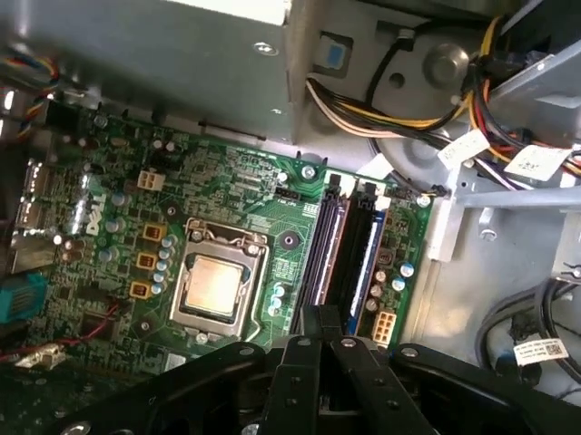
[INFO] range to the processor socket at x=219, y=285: 8.6 inches
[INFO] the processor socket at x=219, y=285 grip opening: 1.9 inches
